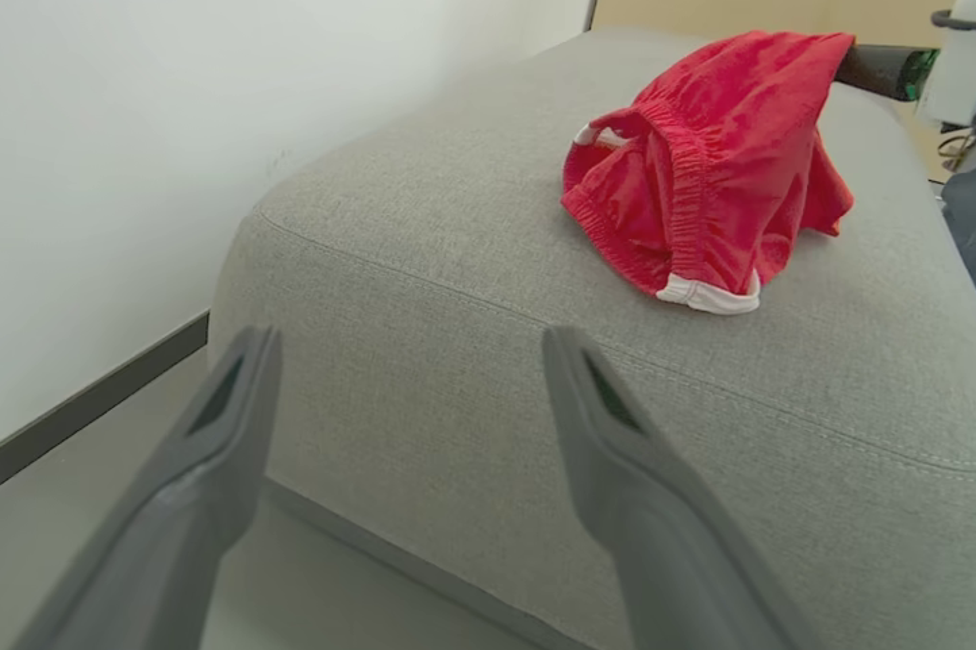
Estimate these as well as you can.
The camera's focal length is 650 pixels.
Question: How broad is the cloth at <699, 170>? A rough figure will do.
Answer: Approximately 18 cm

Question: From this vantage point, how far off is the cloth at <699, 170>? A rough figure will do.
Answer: Approximately 35 cm

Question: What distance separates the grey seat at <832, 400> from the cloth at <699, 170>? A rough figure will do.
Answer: Approximately 15 cm

